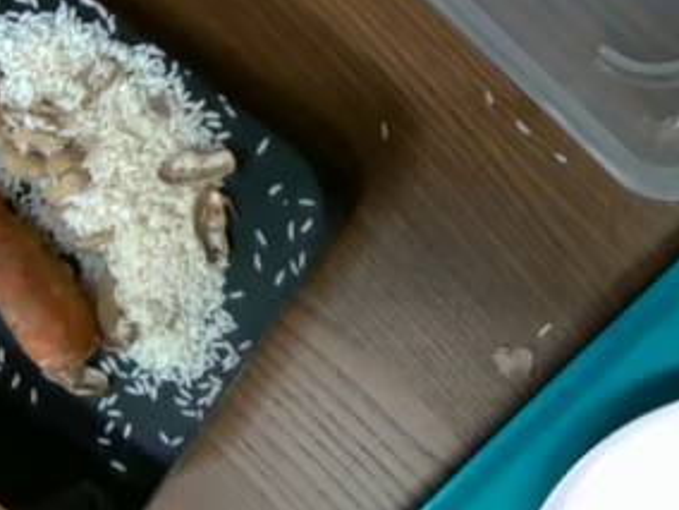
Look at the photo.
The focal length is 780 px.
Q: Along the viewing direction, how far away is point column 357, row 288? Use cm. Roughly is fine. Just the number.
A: 30
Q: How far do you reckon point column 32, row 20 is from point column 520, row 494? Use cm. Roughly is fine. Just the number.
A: 26
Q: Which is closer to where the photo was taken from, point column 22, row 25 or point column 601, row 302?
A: point column 601, row 302
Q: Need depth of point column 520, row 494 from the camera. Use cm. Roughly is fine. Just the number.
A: 29
